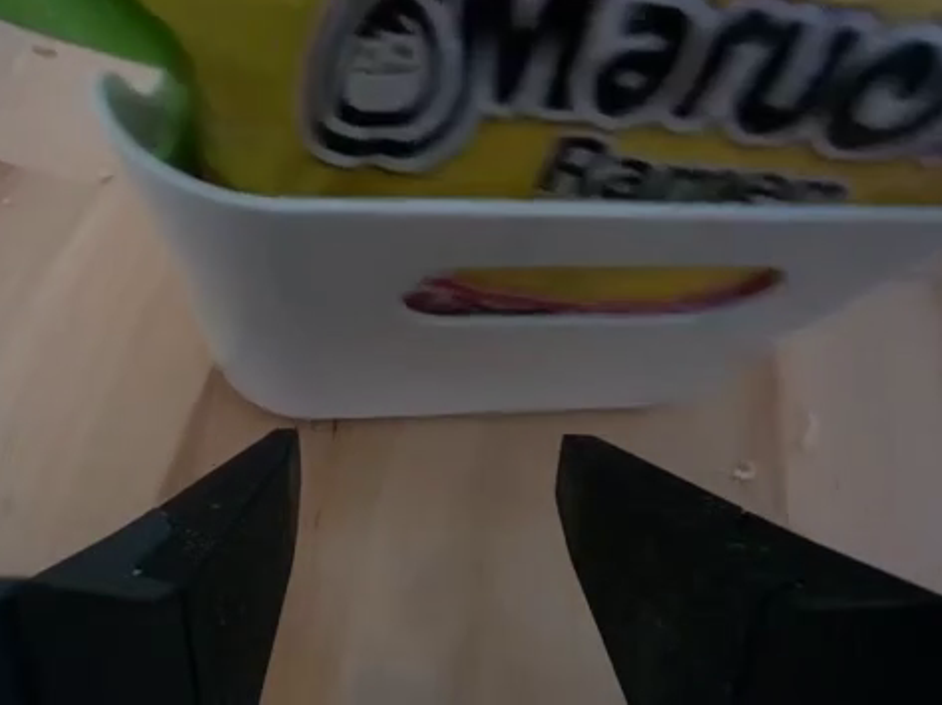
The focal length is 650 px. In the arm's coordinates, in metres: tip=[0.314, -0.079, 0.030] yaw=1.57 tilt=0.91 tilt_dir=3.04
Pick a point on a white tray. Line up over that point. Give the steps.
White tray: pixel (301, 265)
Spot straight below the gripper: (405, 528)
Gap right in the image ≈ -0.024 m
Gap up in the image ≈ 0.011 m
Image right, in the arm's axes = (cos(yaw), sin(yaw)) = (cos(1.57), sin(1.57)) = (0.001, 1.000)
Image up, in the arm's axes = (-sin(yaw), cos(yaw)) = (-1.000, 0.001)
Move = gap right * image right + gap up * image up = -0.024 * (0.001, 1.000) + 0.011 * (-1.000, 0.001) = (-0.011, -0.024) m
New position = tip + move = (0.314, -0.079) + (-0.011, -0.024) = (0.303, -0.103) m
Length of the move = sqrt((-0.011)^2 + (-0.024)^2) = 0.026 m
Lined up before the move (within 0.02 m)? 0.026 >= 0.02, so no
